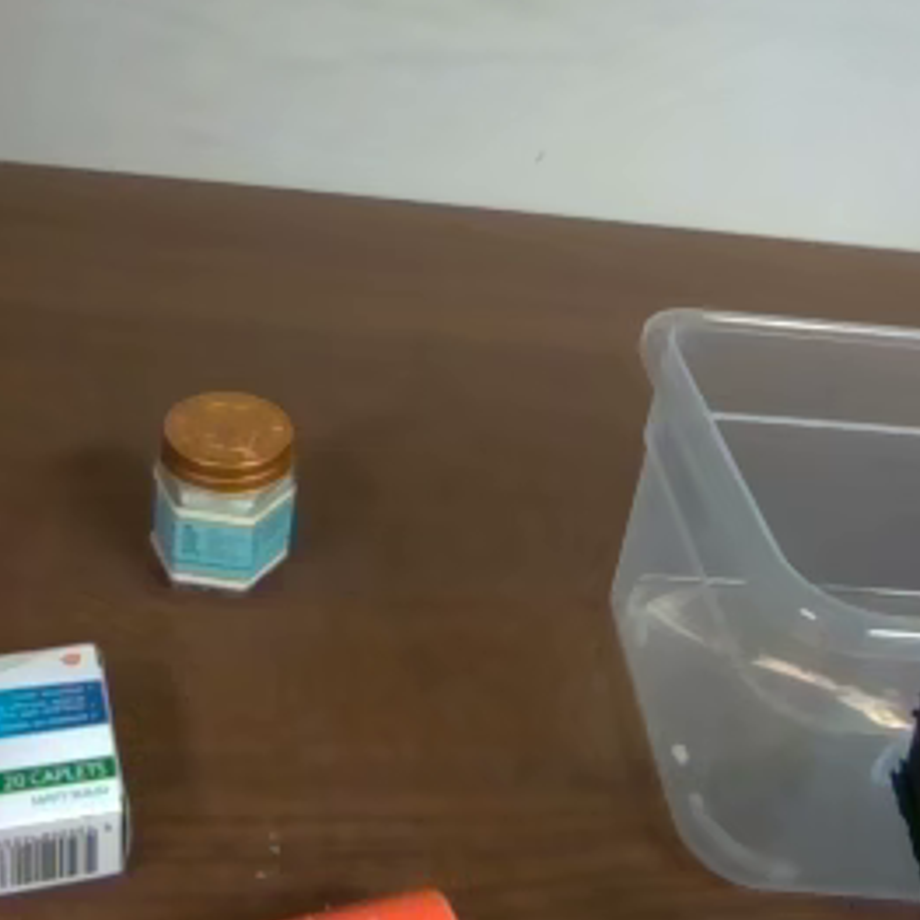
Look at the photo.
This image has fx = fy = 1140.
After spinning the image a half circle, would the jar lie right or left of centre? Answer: right
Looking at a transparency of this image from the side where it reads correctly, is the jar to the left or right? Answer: left
